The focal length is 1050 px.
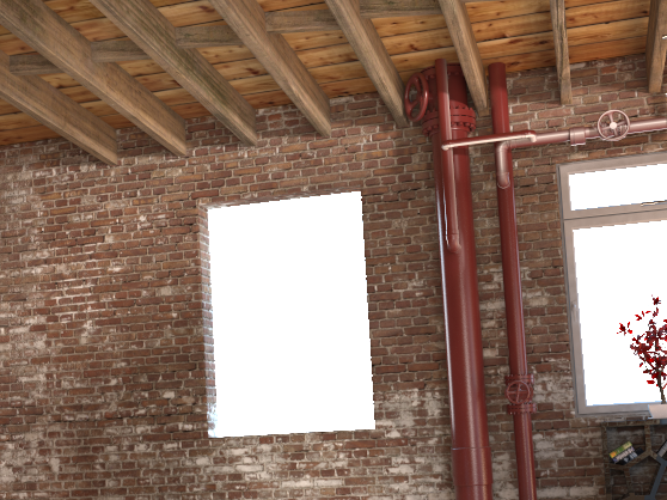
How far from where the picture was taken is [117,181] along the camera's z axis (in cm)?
840

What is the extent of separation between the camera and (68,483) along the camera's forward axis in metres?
8.13

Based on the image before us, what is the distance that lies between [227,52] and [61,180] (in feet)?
7.22

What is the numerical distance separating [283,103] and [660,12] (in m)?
2.93

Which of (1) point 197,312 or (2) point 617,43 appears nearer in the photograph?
(2) point 617,43

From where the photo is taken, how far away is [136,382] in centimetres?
812

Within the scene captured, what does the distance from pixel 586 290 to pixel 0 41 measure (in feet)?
14.1

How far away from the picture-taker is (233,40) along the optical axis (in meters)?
6.67

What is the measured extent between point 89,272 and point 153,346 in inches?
32.5

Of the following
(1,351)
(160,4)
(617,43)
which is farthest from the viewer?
(1,351)

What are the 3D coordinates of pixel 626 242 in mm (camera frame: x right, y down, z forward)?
(2047, -47, 7487)

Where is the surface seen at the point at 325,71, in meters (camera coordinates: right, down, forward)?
(-0.06, -1.25, 7.52)

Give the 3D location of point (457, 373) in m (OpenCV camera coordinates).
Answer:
(0.85, 0.85, 7.24)

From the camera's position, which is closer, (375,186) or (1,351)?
(375,186)

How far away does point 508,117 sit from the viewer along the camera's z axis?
24.7 ft

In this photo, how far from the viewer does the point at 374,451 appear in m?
7.60

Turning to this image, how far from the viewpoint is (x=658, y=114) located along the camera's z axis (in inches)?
295

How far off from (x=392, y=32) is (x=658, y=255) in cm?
241

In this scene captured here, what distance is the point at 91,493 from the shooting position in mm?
8075

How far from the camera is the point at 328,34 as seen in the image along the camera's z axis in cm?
691

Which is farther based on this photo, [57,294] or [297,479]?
[57,294]

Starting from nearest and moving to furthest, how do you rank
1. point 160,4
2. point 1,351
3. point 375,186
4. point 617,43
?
1. point 160,4
2. point 617,43
3. point 375,186
4. point 1,351

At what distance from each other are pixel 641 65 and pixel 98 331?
4486 millimetres
